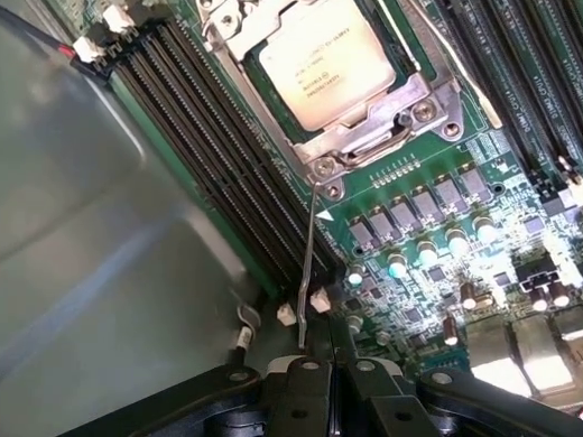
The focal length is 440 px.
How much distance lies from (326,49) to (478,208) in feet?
0.299

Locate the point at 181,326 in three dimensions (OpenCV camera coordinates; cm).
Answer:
(-4.6, 4.5, 18.6)

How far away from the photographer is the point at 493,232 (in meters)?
0.181

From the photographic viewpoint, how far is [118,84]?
19.9 cm

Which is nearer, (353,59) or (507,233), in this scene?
(353,59)

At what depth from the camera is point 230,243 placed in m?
0.227

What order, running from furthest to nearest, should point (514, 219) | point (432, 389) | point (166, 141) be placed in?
point (166, 141)
point (514, 219)
point (432, 389)

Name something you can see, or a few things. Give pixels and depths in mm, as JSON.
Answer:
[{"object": "cpu", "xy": [327, 59], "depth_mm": 166}, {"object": "metal-framed socket", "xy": [368, 139], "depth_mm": 177}]

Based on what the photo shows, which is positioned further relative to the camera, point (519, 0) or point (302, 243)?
point (302, 243)

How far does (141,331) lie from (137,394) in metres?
0.023

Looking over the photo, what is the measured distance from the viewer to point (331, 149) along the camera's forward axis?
182mm

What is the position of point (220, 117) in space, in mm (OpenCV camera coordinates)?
(-32, -45, 196)

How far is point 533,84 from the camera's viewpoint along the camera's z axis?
156 millimetres

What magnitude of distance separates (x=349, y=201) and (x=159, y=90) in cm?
9.8

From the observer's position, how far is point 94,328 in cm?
15.3

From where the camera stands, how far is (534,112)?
159 mm

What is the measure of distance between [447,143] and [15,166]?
16.1cm

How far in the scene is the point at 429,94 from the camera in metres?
0.164
